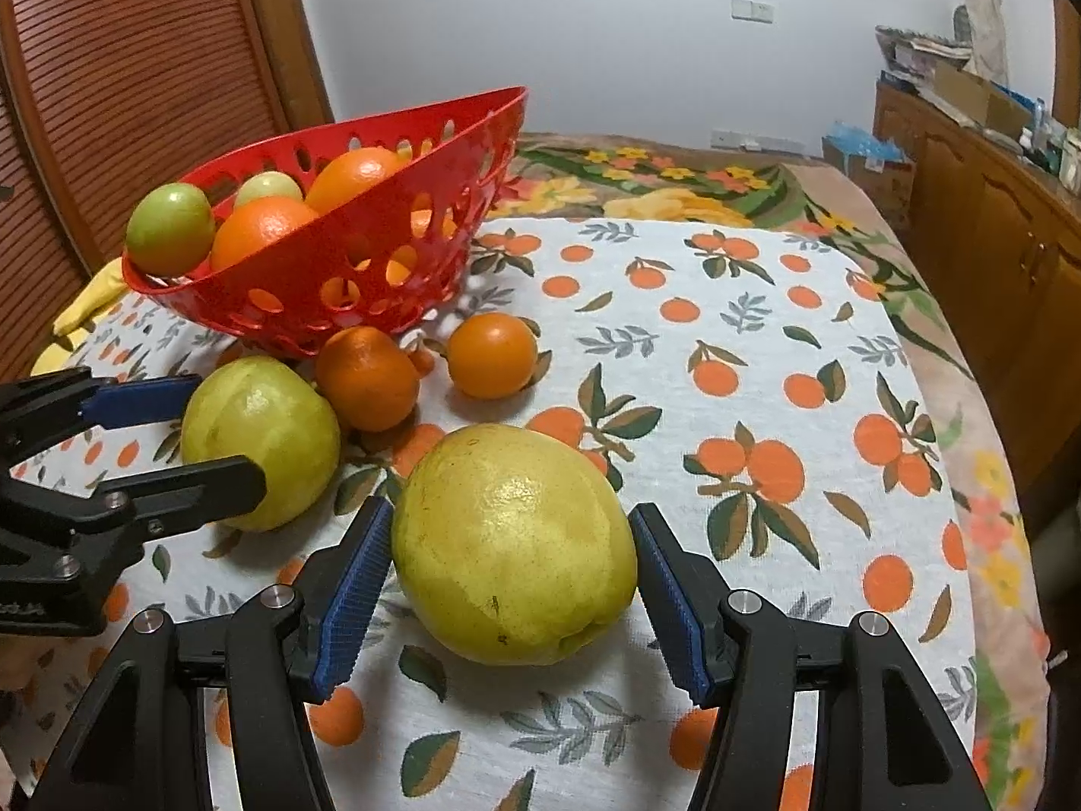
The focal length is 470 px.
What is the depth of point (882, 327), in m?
0.189
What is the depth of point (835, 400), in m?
0.167
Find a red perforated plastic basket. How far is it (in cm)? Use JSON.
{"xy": [266, 300], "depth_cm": 16.5}
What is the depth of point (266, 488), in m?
0.129
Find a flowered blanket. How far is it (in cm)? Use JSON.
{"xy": [613, 180], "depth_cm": 100.2}
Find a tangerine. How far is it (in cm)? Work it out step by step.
Pixel: (490, 352)
Edges: (446, 356), (537, 356)
Size in the image = 537 − 446 = 91 px
True size ≈ 3.6 cm
Depth = focal length × true size / size in the image = 470 × 3.6 / 91 = 18.6 cm
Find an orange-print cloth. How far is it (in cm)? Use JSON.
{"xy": [731, 372], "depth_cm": 18.9}
